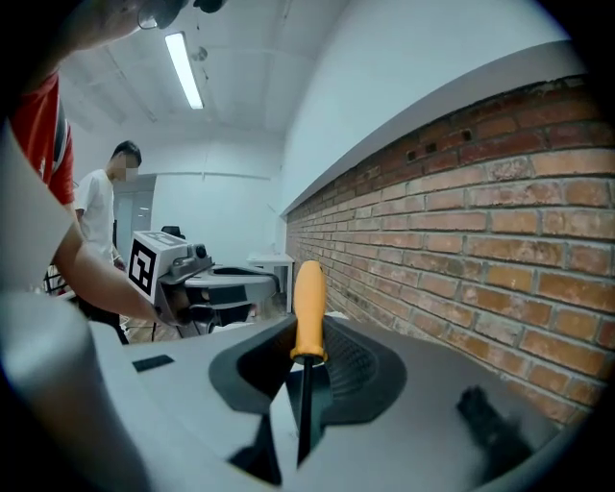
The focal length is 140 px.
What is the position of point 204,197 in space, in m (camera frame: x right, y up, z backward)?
(-1.900, 0.889, -2.203)

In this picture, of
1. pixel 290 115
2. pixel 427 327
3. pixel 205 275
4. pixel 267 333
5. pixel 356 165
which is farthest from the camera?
pixel 290 115

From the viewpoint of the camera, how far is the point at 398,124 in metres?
0.321

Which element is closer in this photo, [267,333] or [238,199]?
[267,333]

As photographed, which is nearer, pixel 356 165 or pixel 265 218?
pixel 356 165

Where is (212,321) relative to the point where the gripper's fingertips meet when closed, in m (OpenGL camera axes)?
(-0.127, -0.050, -0.059)

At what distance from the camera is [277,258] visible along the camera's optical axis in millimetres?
2019

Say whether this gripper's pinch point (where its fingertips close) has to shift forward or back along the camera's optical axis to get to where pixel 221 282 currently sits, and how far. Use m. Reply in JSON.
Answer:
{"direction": "forward", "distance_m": 0.033}

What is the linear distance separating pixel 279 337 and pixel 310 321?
0.101 feet

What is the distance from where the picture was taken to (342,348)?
3.01 inches

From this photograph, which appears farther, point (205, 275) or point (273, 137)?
point (273, 137)

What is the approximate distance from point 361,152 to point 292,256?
165.4 centimetres

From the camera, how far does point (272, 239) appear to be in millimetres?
2622

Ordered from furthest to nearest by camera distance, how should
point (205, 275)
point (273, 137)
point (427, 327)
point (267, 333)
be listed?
1. point (273, 137)
2. point (427, 327)
3. point (205, 275)
4. point (267, 333)

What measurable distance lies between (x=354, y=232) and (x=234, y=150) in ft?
9.517

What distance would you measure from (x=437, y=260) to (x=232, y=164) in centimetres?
312.0

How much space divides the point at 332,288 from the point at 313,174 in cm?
76.4

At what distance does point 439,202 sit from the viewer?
1.057 feet

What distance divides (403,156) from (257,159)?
2.803m

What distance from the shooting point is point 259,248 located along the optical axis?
8.411ft

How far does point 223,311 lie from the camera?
7.11 inches

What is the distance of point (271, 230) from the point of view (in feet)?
8.627

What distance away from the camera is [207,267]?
0.183 m

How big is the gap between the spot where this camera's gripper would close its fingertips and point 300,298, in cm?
1.3

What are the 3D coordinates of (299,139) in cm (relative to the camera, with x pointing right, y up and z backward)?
(-11.3, 117.6, -137.9)

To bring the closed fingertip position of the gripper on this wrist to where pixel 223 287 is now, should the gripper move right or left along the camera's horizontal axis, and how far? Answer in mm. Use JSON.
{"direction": "left", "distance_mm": 85}

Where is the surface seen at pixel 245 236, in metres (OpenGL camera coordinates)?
(-1.155, 0.177, -2.481)
